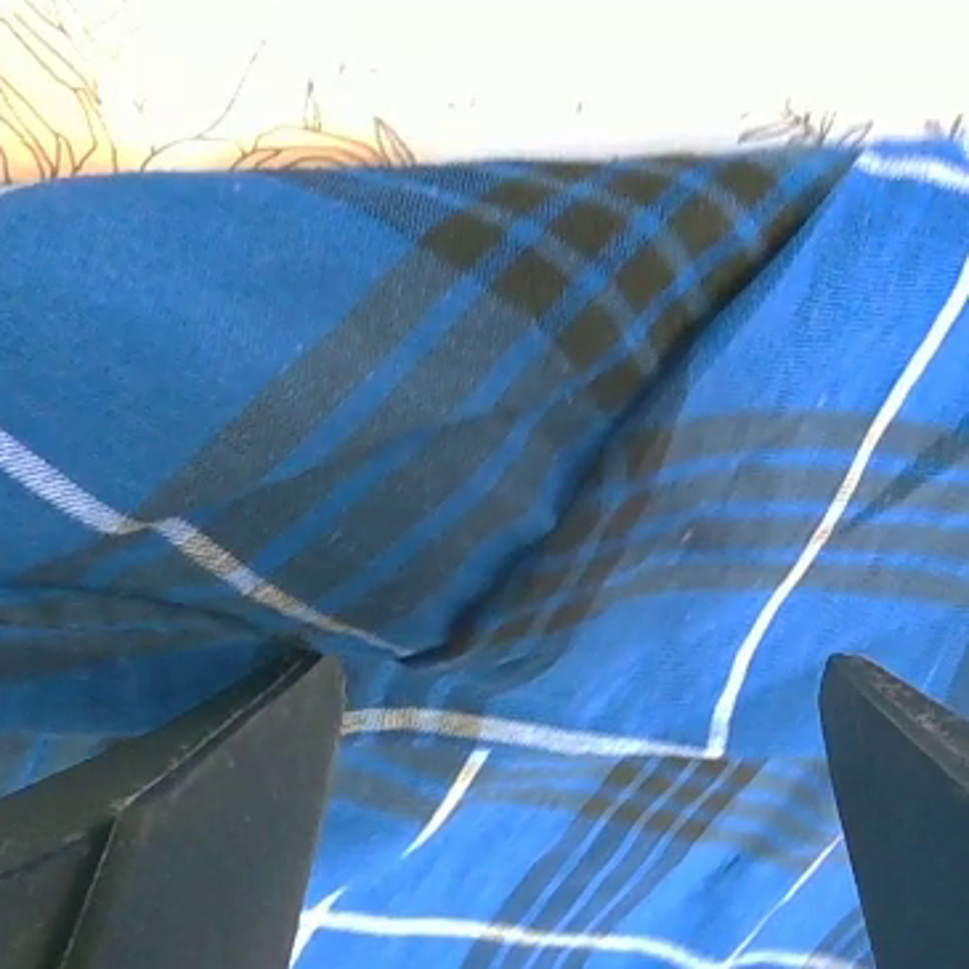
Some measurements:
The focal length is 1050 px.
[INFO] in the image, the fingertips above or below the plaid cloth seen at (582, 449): below
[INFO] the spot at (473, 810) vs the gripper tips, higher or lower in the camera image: lower
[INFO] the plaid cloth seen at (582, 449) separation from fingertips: 33 millimetres
